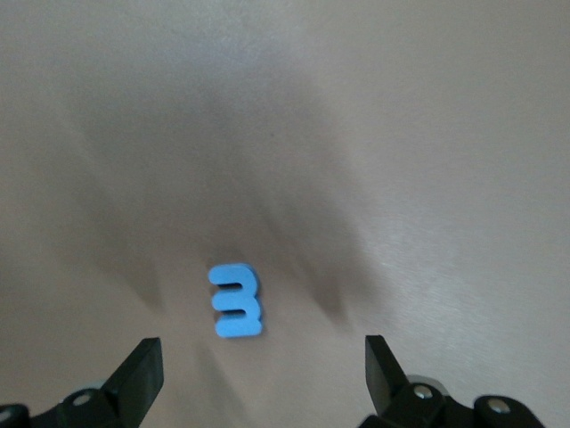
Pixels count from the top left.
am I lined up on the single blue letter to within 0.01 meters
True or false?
False
